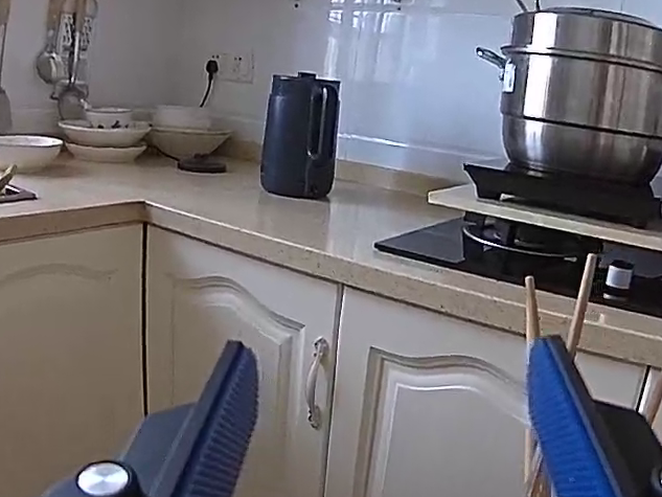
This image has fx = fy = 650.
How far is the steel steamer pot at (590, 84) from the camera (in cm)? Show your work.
Actual span ≈ 28.3 cm
Opposite edges: (530, 169), (627, 14)
Span in pixels = √((627 − 530)² + (169 − 14)²) = 183 px
Depth = focal length × actual span / span in pixels = 650 × 28.3 / 183 = 100.5 cm
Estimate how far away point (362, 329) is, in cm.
86.8
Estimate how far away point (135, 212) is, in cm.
105.4
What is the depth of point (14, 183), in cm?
105.1
